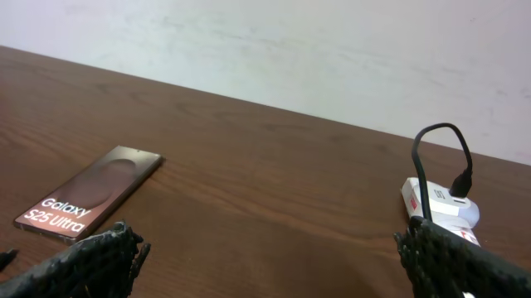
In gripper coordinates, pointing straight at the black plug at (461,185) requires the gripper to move down.
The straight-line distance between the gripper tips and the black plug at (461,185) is 31.5 centimetres.
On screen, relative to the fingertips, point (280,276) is lower.
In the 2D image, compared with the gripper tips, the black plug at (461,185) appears higher.
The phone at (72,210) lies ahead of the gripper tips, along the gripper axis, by 15.5 centimetres.
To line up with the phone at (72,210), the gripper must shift left.
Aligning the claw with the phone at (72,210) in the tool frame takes 20.2 centimetres to the left and 10.7 centimetres down.
